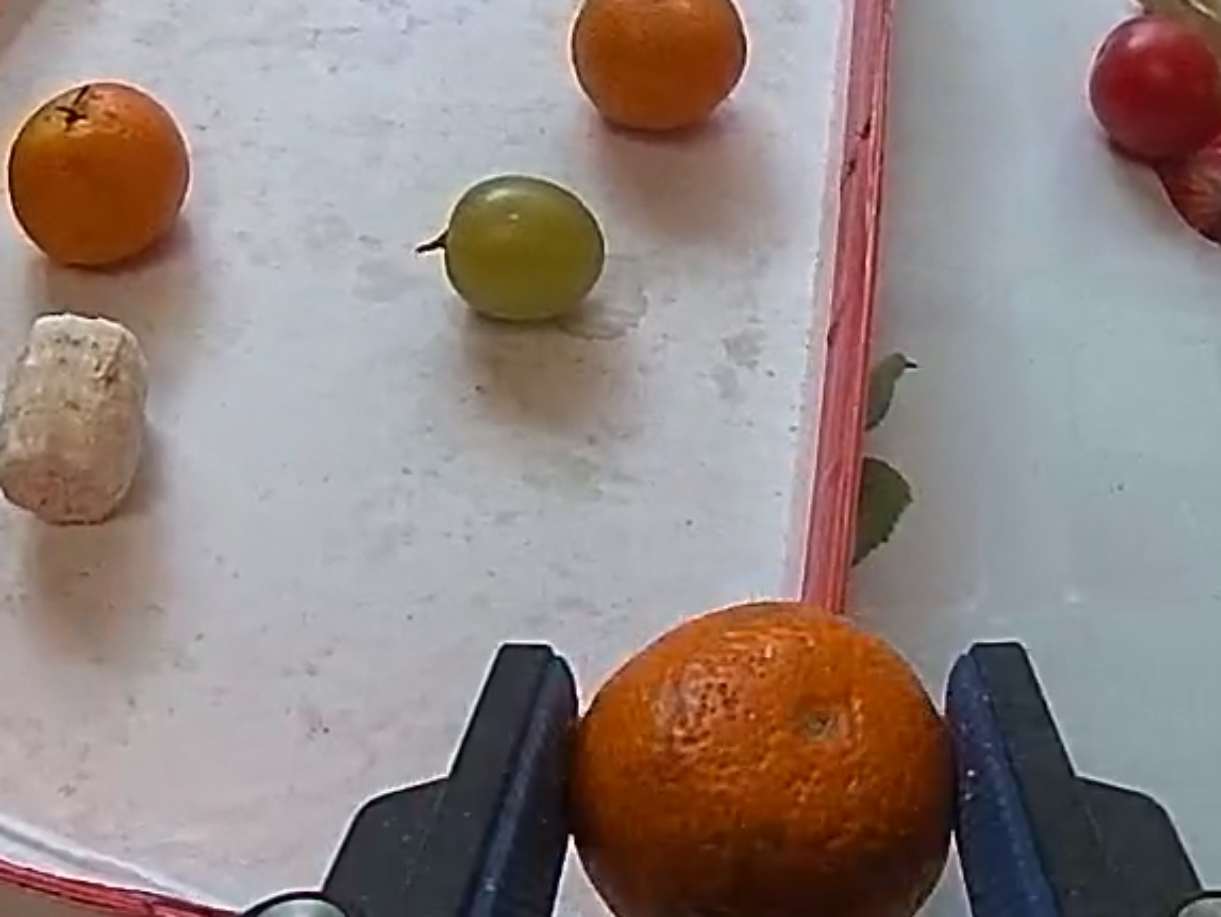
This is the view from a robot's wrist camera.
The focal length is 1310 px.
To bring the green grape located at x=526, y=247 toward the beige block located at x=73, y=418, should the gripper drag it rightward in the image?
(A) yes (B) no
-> B
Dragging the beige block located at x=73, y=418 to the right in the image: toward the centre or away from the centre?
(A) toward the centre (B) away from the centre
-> A
